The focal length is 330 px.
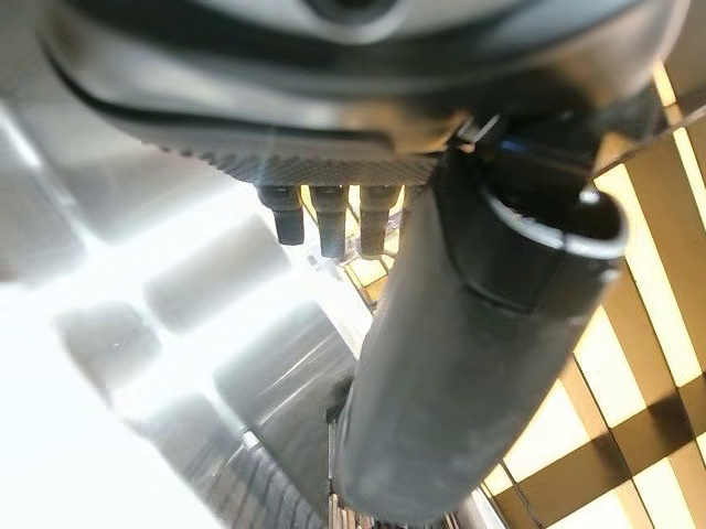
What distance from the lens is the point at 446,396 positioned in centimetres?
6.4

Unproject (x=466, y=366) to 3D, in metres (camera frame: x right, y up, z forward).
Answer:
(0.017, -0.016, 0.060)

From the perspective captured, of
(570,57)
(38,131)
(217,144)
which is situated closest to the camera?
(570,57)

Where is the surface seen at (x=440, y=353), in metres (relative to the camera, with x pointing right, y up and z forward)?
(0.013, -0.014, 0.062)

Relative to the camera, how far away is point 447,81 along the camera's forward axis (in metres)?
0.05

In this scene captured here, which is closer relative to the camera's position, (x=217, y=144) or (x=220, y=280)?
(x=217, y=144)

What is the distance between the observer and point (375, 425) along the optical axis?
0.259ft

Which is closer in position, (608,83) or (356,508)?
(608,83)

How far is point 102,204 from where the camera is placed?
1.383ft

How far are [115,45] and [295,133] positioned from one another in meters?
0.03

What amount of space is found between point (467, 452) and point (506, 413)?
1.3 centimetres

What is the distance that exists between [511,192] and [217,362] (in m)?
0.49

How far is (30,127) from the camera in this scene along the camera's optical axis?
0.39 meters

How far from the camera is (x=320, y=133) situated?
0.06m

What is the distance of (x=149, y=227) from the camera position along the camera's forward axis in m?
0.43

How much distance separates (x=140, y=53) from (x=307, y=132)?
2.7 centimetres

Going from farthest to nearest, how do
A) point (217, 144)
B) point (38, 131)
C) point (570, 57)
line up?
point (38, 131)
point (217, 144)
point (570, 57)

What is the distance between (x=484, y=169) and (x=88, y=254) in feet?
1.68

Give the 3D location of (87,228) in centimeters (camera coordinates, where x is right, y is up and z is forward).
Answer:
(-35.5, 6.5, 42.5)

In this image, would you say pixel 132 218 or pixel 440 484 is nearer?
pixel 440 484

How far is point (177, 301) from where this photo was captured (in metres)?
0.45

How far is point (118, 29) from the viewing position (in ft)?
0.15

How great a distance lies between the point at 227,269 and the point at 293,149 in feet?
1.34
